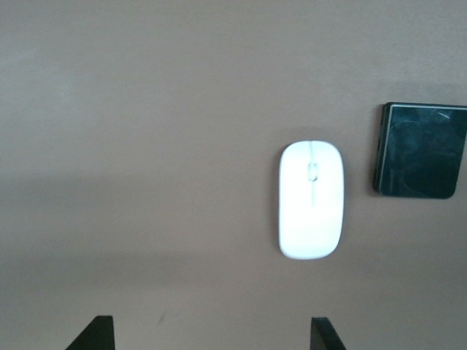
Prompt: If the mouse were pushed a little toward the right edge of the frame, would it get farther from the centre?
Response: yes

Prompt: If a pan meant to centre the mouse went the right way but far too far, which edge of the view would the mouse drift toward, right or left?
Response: left

